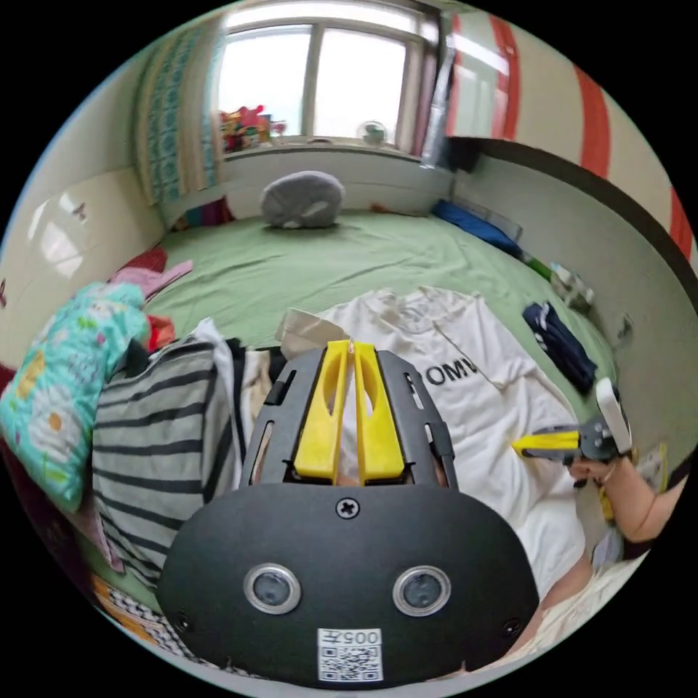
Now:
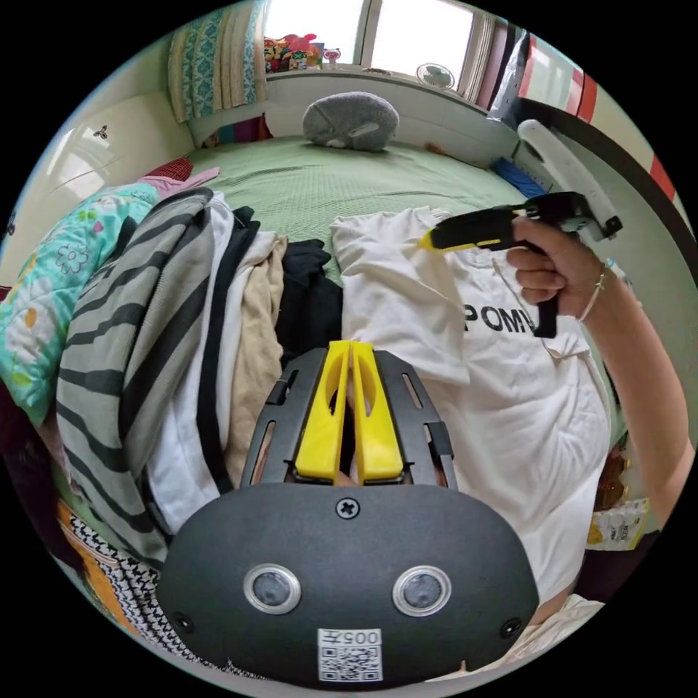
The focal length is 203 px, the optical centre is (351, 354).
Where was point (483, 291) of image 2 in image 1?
[426, 354]
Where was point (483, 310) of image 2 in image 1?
[427, 371]
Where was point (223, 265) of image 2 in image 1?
[235, 395]
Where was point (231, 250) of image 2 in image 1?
[236, 381]
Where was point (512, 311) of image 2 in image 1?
[455, 362]
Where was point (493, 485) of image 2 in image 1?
hidden
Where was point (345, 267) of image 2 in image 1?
hidden
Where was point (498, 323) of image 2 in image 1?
[441, 378]
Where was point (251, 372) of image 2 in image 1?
hidden
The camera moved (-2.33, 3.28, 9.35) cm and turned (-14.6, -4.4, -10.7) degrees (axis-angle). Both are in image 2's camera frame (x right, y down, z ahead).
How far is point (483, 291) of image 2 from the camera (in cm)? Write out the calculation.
In image 1: (426, 354)
Lens distortion: too large to triangulate
Depth ≈ 26.8 cm
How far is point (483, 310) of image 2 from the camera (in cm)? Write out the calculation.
In image 1: (427, 371)
Lens distortion: too large to triangulate
Depth ≈ 25.2 cm
